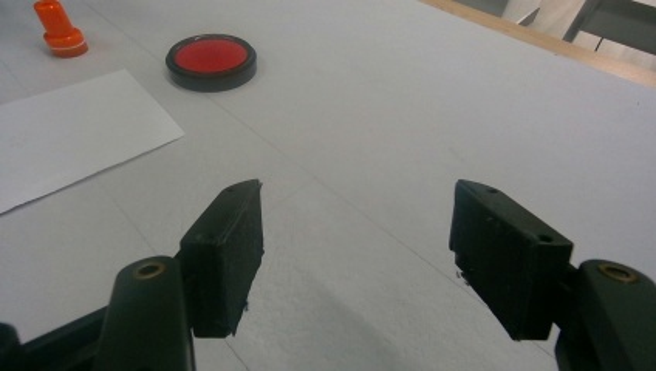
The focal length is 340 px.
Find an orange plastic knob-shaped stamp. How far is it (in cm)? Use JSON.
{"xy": [62, 36], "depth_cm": 26.4}
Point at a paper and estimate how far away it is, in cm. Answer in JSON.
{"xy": [76, 129], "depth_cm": 21.5}
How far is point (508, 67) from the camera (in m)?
0.305
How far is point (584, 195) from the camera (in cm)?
20.5
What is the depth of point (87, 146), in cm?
20.6
